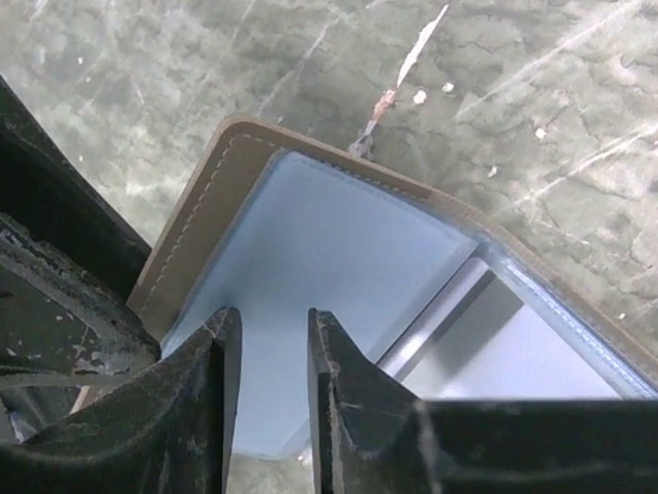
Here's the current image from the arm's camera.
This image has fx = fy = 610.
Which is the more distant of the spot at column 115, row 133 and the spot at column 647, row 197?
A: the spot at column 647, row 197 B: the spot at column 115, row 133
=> B
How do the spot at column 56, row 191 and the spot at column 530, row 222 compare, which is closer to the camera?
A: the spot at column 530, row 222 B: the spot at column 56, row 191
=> B
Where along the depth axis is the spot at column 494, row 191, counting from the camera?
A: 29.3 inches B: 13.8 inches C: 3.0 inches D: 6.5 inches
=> D
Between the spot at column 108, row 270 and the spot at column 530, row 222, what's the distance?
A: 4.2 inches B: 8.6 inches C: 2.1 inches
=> A
